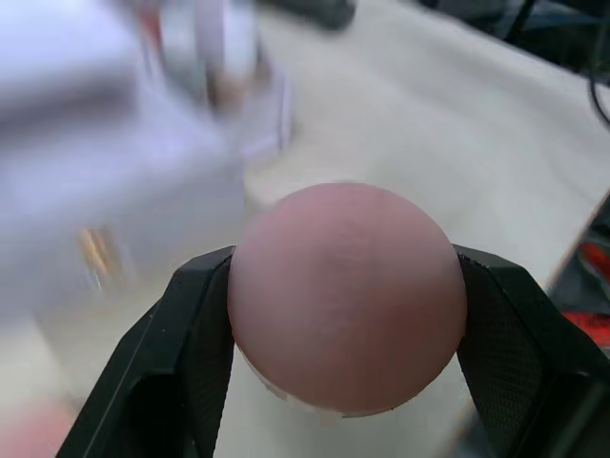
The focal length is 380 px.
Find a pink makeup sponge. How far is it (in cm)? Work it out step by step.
Location: (348, 291)
Edge pixels: (243, 242), (453, 352)
Apparent size = √((453 − 243)² + (352 − 242)²) = 237 px
True size ≈ 5.3 cm
Depth = focal length × true size / apparent size = 380 × 5.3 / 237 = 8.5 cm
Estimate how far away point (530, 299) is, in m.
0.067
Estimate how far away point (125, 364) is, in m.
0.063
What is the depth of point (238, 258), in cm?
8.9
